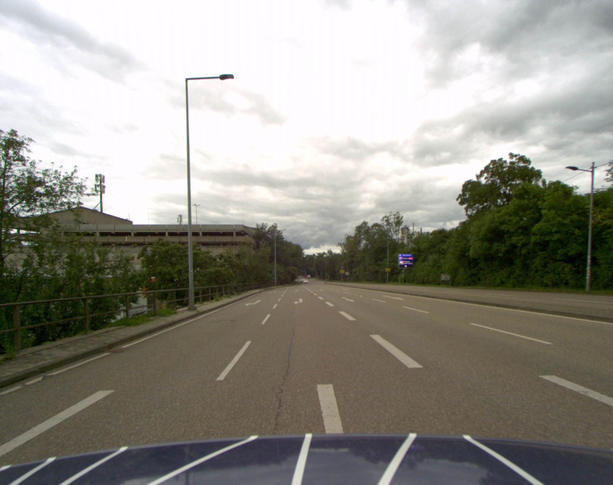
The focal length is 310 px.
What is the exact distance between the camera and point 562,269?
21.2m

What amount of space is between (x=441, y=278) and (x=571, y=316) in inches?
1182

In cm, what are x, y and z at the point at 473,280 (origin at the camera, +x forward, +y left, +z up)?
(3195, -1769, -403)

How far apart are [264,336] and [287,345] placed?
55.8 inches

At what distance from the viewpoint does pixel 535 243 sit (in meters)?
23.5

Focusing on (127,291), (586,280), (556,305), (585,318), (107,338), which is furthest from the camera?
(586,280)

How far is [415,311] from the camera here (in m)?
14.0

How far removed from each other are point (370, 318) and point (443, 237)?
3586 centimetres

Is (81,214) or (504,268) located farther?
(504,268)

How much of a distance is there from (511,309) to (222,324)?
1172 cm

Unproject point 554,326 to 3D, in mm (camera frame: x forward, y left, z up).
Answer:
(8911, -7457, -2523)

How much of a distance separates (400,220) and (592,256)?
151 feet

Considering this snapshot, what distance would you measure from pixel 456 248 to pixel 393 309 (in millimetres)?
24340

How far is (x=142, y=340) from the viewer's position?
348 inches

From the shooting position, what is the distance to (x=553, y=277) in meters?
21.8

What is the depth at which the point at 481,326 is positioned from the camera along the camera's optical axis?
934cm

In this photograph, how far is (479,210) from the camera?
3620cm

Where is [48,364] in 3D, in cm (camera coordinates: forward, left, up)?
(597, 517, -244)

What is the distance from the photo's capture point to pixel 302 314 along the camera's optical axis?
13.7m

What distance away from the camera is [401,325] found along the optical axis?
10245 mm

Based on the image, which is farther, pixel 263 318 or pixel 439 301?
pixel 439 301

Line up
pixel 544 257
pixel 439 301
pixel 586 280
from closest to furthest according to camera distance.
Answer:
pixel 439 301, pixel 586 280, pixel 544 257

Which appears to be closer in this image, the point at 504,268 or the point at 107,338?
the point at 107,338
